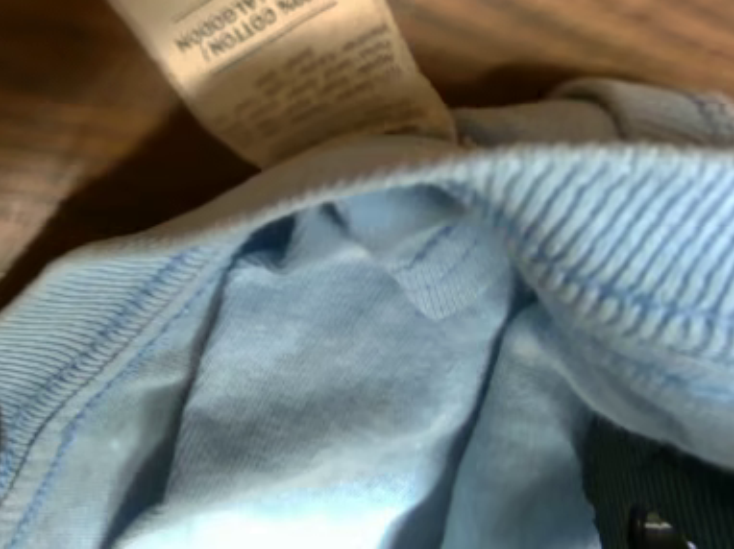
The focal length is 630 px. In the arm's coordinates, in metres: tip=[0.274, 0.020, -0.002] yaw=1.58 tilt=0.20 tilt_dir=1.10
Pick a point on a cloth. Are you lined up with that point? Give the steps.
Cloth: at (312, 369)
Where the gripper would land: (286, 418)
Offset right in the picture ≈ 0.004 m
Offset up in the picture ≈ 0.008 m
Picture right, in the arm's axes = (cos(yaw), sin(yaw)) = (cos(1.58), sin(1.58)) = (-0.009, 1.000)
Picture up, in the arm's axes = (-sin(yaw), cos(yaw)) = (-1.000, -0.009)
Move = offset right · picture right + offset up · picture up = 0.004 · (-0.009, 1.000) + 0.008 · (-1.000, -0.009) = (-0.008, 0.004) m
Goal = tip + move = (0.274, 0.020) + (-0.008, 0.004) = (0.266, 0.024) m
Distance to move = √((-0.008)² + 0.004²) = 0.009 m
Lined up (within 0.02 m)? 0.009 < 0.02, so yes
